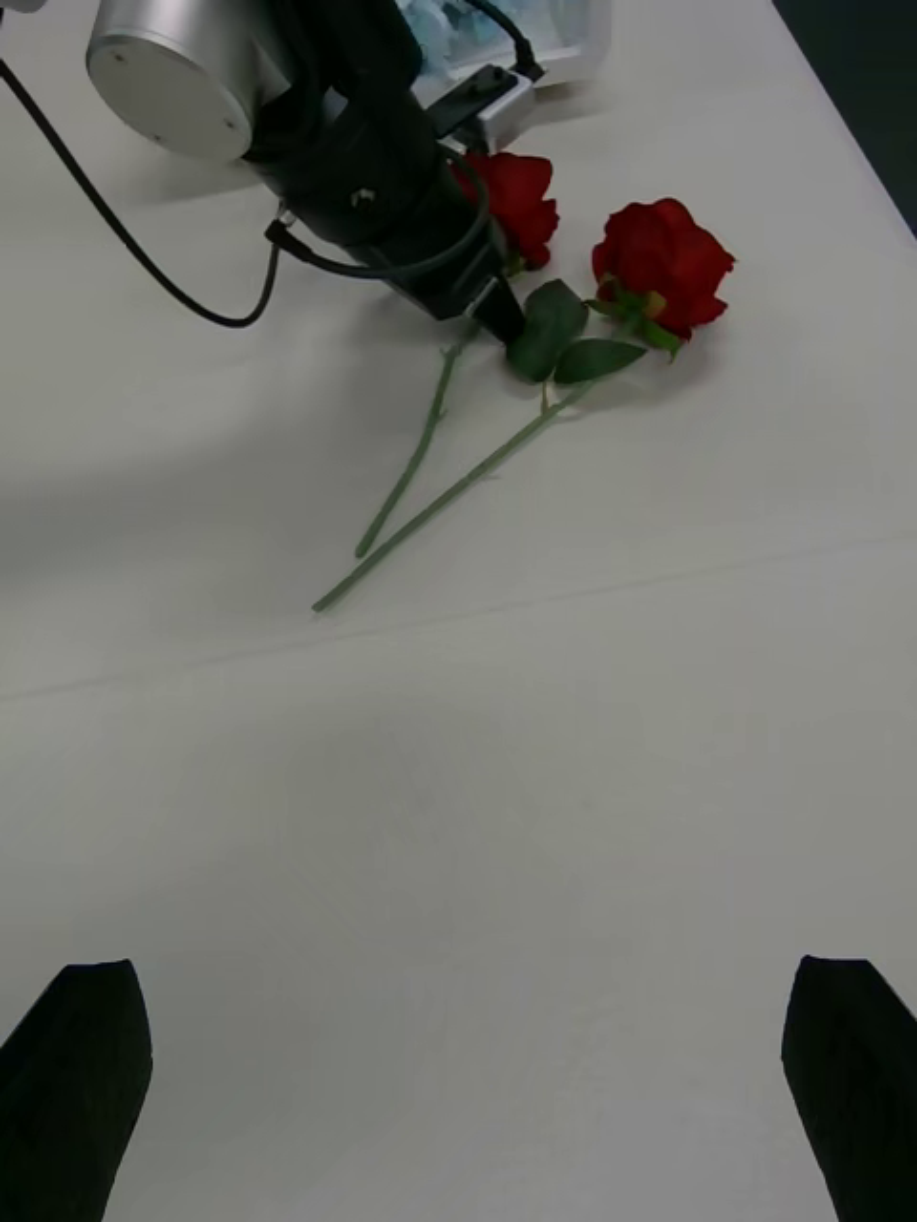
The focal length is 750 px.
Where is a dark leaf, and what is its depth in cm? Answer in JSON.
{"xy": [553, 316], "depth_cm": 49.8}
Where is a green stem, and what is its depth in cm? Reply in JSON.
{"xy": [535, 426], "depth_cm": 48.1}
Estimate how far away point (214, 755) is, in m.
0.41
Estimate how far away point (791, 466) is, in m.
0.45
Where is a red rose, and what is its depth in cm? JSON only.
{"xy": [682, 270], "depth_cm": 44.4}
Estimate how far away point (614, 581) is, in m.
0.43
